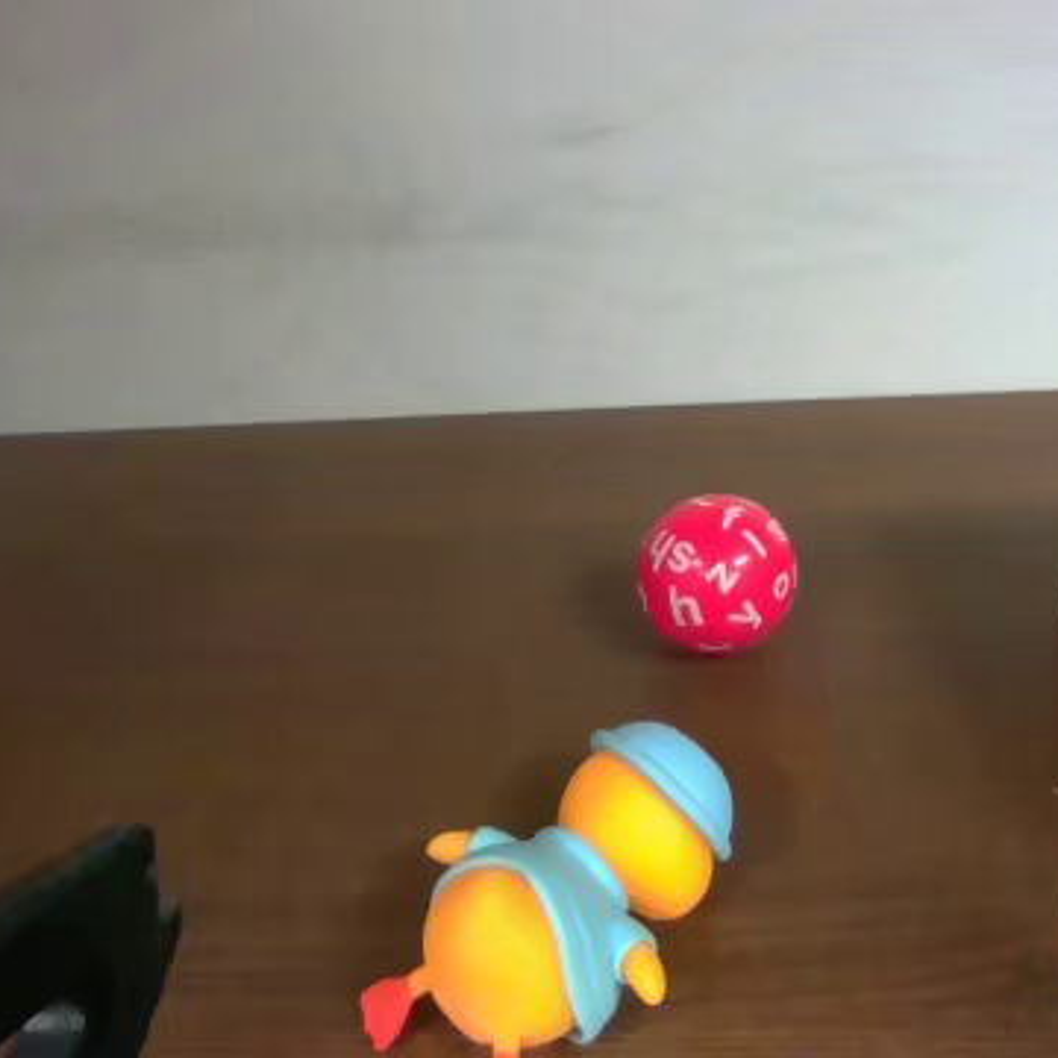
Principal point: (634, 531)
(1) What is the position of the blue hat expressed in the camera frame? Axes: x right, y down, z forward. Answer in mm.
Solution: (10, 67, 287)
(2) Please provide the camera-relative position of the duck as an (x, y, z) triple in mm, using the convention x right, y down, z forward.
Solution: (-25, 102, 238)
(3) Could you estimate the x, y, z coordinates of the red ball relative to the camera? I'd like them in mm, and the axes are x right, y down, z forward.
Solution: (33, 15, 369)
